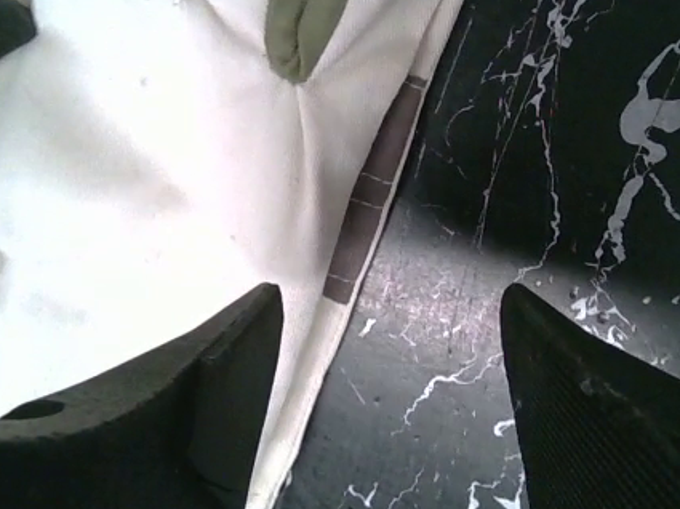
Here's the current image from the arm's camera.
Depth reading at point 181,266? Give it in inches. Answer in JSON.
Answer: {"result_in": 8.1}
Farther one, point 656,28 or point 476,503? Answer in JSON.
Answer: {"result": "point 476,503"}
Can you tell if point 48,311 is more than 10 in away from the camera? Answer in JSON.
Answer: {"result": false}
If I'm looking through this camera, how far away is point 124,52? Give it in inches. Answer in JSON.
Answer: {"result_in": 7.4}
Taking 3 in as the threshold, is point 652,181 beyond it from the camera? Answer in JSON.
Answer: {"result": true}
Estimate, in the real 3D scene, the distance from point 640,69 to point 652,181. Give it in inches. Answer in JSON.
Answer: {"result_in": 1.2}
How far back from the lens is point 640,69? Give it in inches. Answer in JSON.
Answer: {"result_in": 6.4}
